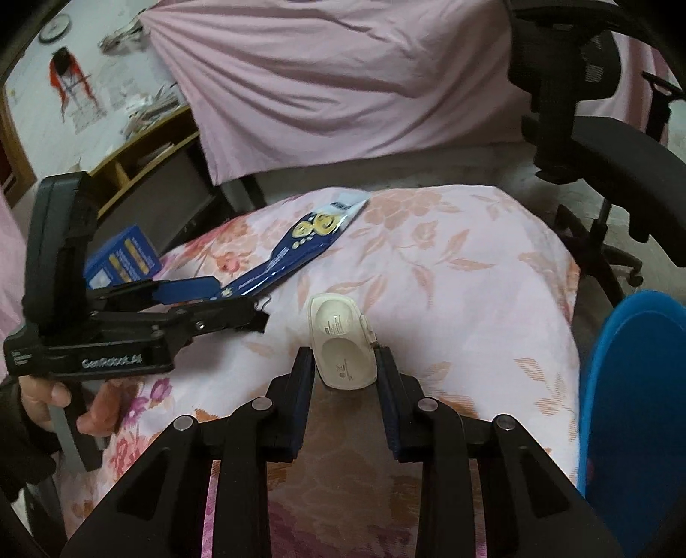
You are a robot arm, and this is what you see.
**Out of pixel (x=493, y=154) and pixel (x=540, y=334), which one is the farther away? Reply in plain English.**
It would be pixel (x=493, y=154).

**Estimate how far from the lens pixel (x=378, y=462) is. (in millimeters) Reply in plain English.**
About 93 mm.

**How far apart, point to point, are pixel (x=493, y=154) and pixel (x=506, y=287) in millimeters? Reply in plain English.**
It comes to 901 mm.

